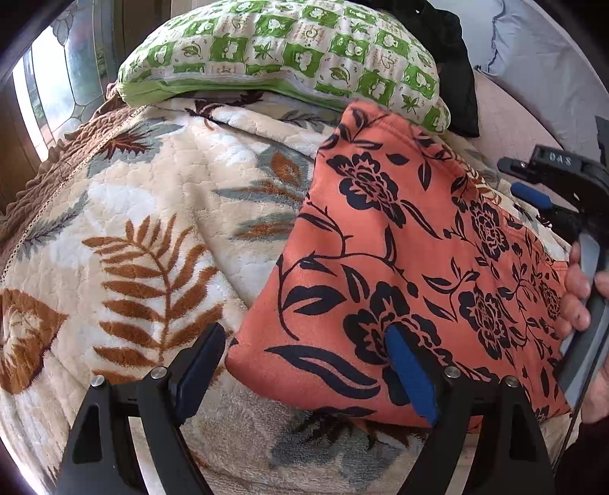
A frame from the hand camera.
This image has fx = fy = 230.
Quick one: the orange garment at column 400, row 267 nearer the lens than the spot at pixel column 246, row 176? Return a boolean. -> True
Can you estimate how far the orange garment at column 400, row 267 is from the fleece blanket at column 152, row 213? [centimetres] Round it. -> Estimated: 20 centimetres.
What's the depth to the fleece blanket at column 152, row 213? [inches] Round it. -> 6 inches, roughly.
